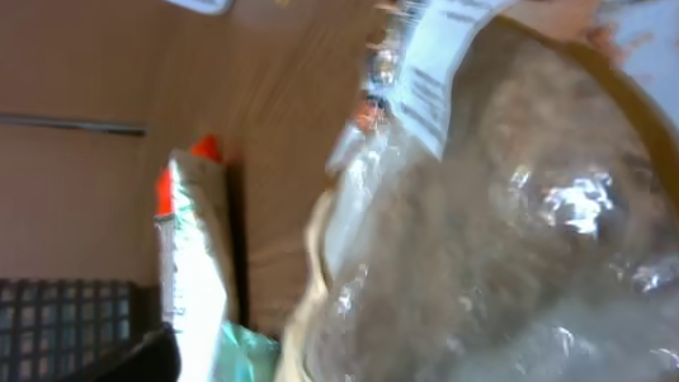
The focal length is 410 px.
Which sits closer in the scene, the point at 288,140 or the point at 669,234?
the point at 669,234

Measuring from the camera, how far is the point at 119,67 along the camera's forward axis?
73.6cm

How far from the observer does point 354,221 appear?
13.2 cm

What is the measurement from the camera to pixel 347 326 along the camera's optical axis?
4.94 inches

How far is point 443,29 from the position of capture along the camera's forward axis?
90mm

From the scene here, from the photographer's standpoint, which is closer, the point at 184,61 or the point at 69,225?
the point at 184,61

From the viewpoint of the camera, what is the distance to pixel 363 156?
0.429 ft

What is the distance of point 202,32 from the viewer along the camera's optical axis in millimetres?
402

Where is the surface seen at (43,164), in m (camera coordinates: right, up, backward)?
(-0.670, 0.060, -0.966)

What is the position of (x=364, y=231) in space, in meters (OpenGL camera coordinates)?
(0.008, -0.013, -0.129)

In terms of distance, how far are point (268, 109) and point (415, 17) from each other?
16.1 centimetres

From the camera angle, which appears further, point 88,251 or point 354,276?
point 88,251

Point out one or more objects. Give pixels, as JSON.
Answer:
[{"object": "pouch", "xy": [531, 223]}]

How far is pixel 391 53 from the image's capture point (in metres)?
0.112

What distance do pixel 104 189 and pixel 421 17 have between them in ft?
3.571

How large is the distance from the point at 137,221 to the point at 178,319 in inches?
23.55

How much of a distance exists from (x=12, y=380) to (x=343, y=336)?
619mm

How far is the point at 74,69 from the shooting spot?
735 millimetres
